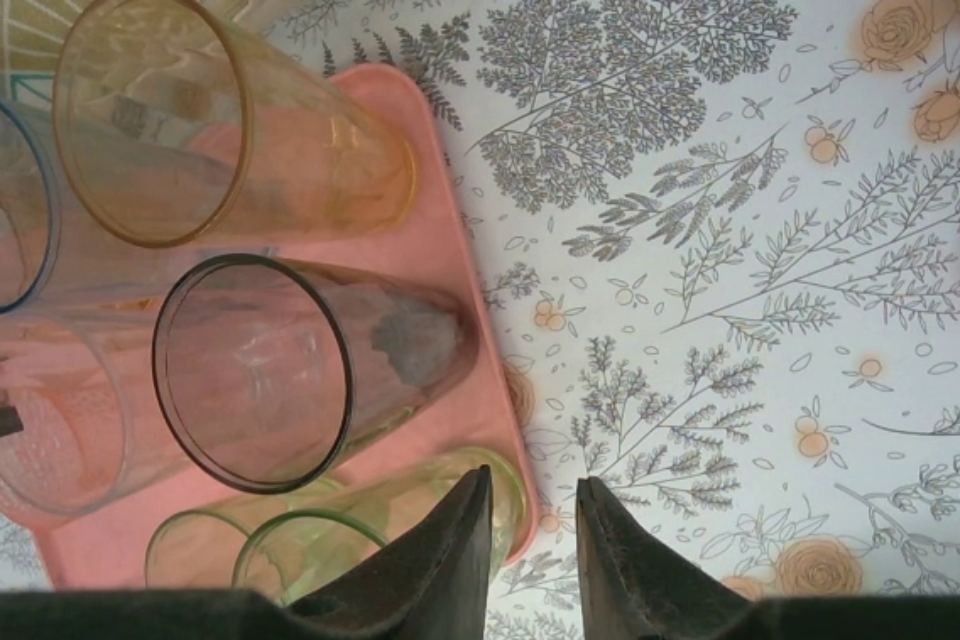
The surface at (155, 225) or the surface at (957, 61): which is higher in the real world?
surface at (155, 225)
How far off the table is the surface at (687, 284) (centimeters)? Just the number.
0.0
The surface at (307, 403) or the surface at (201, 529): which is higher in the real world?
surface at (307, 403)
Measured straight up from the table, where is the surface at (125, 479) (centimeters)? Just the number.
14.0
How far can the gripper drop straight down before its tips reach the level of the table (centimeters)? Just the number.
19.0
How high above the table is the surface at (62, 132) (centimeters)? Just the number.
14.3
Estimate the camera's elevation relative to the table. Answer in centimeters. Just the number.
32.5
